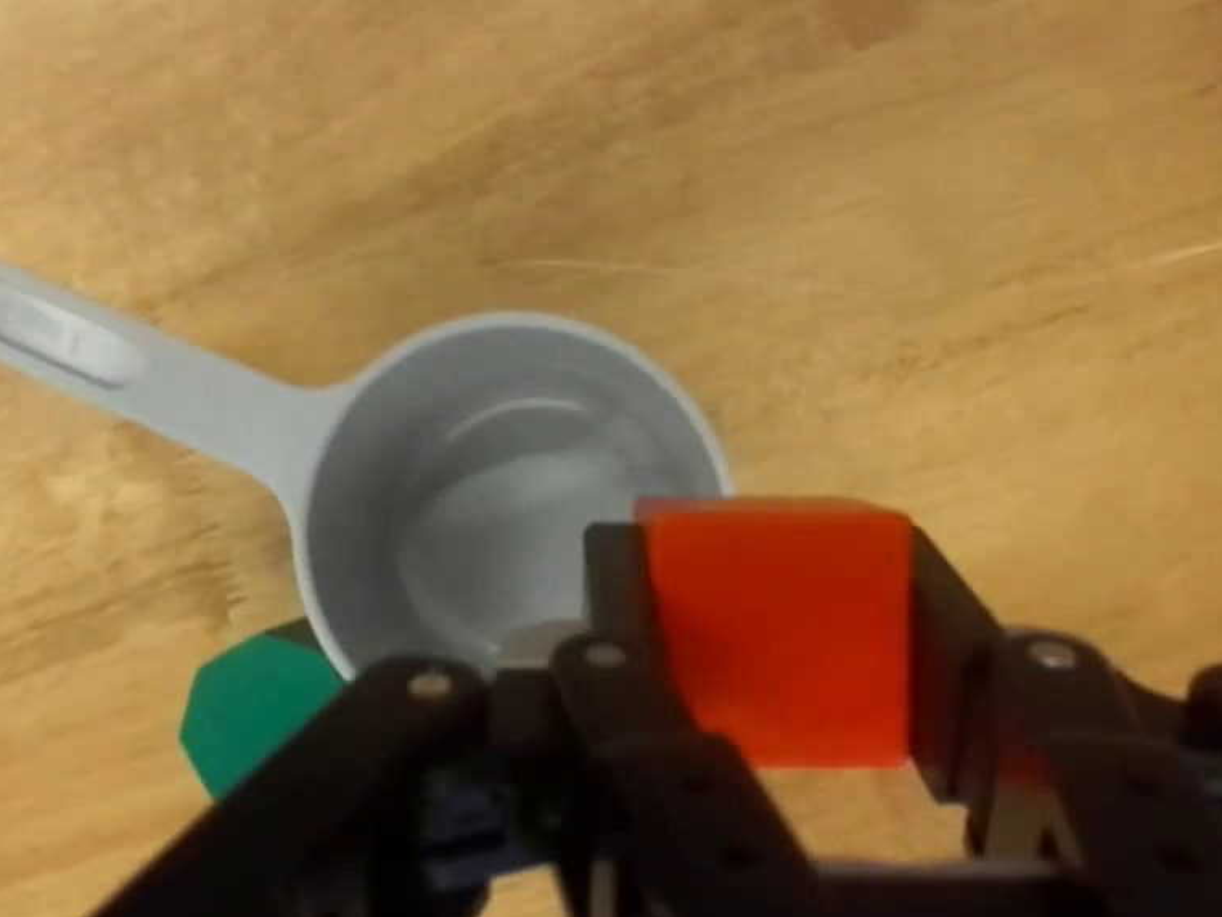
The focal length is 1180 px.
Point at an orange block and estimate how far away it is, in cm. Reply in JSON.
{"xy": [782, 571], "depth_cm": 14.5}
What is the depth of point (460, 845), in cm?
11.8
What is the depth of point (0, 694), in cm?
29.5
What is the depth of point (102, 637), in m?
0.29
